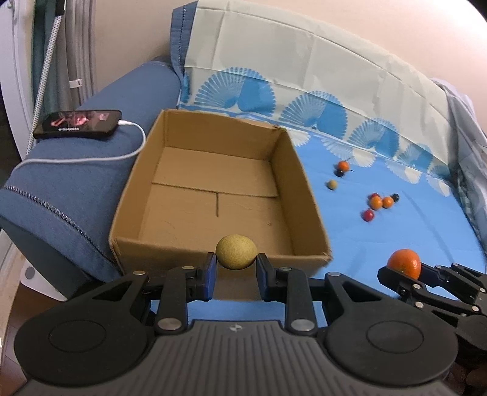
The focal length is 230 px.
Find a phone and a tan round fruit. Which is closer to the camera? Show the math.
Phone: at (77, 123), depth ≈ 28.8 cm
Tan round fruit: at (236, 251), depth ≈ 14.3 cm
Compare the depths: 14.3 < 28.8
Closer: tan round fruit
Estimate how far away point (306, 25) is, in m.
0.558
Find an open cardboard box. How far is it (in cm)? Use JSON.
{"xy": [282, 180], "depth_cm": 47.7}
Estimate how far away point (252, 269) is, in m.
0.275
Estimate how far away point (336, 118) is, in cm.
75.3
